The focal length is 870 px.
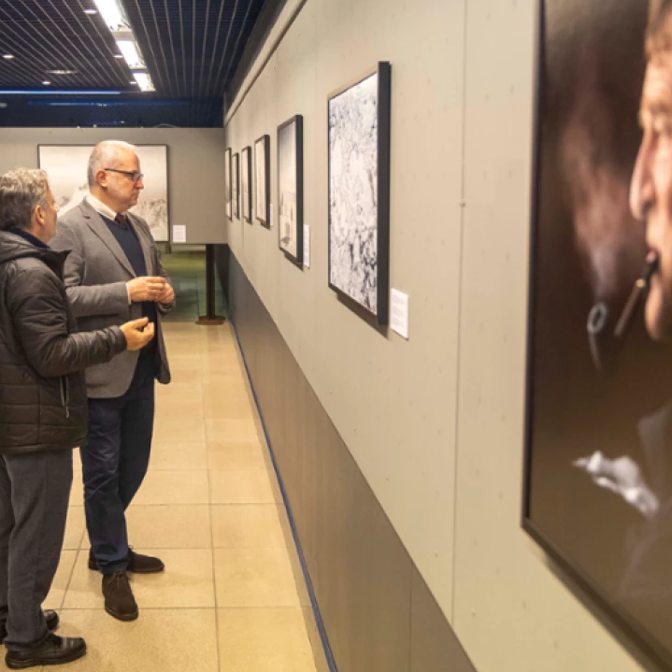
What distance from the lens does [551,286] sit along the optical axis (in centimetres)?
112

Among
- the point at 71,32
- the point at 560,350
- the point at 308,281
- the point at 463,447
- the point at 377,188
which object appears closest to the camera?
the point at 560,350

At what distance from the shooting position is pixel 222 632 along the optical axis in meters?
3.89

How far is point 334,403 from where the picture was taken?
10.4 feet

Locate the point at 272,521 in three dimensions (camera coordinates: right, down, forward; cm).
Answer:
(-38, 111, 520)

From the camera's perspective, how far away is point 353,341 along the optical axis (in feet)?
8.98

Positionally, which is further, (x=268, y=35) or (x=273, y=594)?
(x=268, y=35)

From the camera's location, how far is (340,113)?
2.72 m

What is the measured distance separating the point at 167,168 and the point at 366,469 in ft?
32.5

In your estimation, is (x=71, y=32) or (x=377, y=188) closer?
(x=377, y=188)

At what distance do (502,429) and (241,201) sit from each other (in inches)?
299

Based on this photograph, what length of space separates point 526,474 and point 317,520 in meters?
2.64

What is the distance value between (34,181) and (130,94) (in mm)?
11158

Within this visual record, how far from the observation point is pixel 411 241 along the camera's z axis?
6.56 ft

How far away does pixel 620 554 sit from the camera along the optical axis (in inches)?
37.4

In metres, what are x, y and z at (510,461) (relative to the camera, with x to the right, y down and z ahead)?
(0.28, 0.20, 1.38)

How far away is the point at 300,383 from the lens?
429 centimetres

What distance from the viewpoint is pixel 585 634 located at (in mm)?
1102

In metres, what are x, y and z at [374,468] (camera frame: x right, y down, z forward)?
(0.11, 0.38, 2.49)

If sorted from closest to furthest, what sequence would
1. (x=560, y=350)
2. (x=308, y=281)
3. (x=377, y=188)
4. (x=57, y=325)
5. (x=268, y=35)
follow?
1. (x=560, y=350)
2. (x=377, y=188)
3. (x=57, y=325)
4. (x=308, y=281)
5. (x=268, y=35)

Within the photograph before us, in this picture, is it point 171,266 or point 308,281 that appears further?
point 171,266

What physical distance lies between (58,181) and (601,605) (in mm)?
11712

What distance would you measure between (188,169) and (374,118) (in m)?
10.1
